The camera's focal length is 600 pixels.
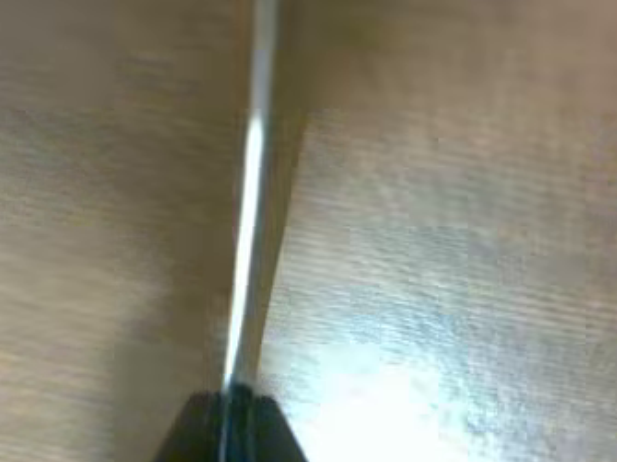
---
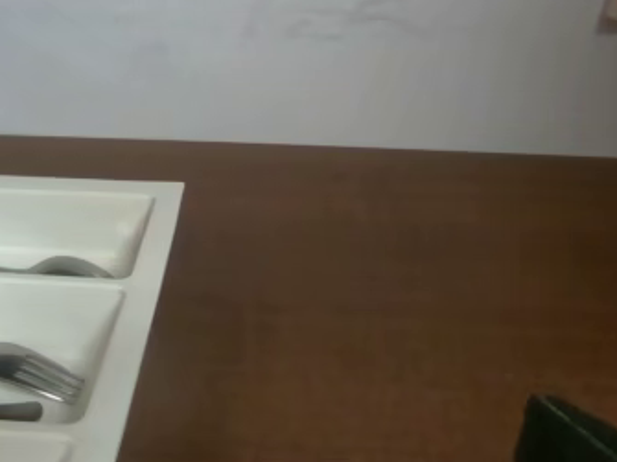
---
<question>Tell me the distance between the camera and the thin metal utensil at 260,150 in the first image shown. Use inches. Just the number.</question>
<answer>3.9</answer>
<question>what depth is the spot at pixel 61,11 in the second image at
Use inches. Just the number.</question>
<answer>20.9</answer>
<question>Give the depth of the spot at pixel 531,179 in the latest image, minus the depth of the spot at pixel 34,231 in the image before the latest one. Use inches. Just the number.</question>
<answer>19.4</answer>
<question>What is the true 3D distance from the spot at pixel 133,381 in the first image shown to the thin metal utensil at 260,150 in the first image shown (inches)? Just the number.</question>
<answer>2.0</answer>
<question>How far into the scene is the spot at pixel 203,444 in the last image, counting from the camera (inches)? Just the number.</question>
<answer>11.6</answer>
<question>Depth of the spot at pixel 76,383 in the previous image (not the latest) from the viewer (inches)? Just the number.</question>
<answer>4.4</answer>
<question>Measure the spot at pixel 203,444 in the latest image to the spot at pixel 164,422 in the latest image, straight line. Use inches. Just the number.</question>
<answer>0.9</answer>
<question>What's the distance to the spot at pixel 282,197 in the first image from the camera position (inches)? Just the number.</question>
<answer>4.0</answer>
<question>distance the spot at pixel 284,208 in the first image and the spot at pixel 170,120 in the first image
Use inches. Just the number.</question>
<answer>1.0</answer>
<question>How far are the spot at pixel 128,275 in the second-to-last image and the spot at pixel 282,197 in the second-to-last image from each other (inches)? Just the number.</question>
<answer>1.2</answer>
